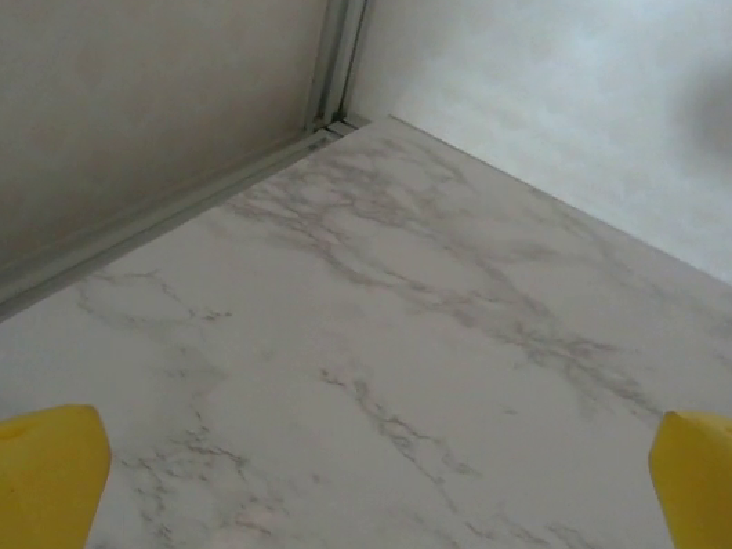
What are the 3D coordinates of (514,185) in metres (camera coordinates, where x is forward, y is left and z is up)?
(0.527, -0.146, 0.087)

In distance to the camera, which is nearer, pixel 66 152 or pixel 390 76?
pixel 66 152

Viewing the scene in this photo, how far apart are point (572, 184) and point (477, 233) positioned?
0.138m

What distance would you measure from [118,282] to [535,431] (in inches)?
10.03

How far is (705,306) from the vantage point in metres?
0.447

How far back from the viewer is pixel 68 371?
264 millimetres

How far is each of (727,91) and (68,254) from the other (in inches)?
19.45

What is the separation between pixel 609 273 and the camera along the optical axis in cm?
44.9

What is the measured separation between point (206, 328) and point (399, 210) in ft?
0.657

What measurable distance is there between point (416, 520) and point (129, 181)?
0.309 meters

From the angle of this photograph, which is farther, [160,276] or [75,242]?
[75,242]

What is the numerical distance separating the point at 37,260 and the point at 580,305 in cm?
37.0

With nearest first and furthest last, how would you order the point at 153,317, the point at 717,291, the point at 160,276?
the point at 153,317 < the point at 160,276 < the point at 717,291

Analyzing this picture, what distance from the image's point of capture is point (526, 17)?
46.6 cm

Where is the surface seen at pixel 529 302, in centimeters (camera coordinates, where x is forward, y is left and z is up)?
(39.4, -12.0, -2.1)

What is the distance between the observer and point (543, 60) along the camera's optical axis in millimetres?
476

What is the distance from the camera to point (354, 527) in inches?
9.46

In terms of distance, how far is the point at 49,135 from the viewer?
0.329m

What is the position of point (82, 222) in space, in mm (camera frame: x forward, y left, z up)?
(372, 195, 36)

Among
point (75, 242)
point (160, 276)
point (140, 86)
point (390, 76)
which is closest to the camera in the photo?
point (160, 276)

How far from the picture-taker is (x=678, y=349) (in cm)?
39.4

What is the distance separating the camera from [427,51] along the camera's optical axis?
528mm
